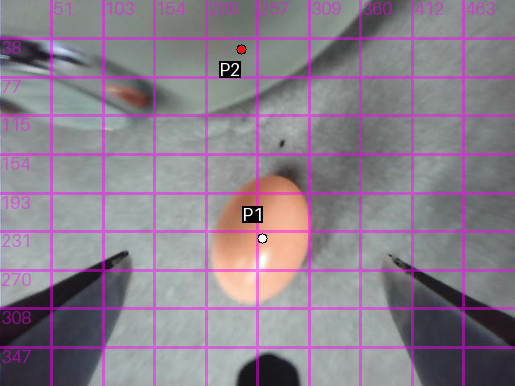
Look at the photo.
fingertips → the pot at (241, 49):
2.9 inches
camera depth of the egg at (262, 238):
5.9 inches
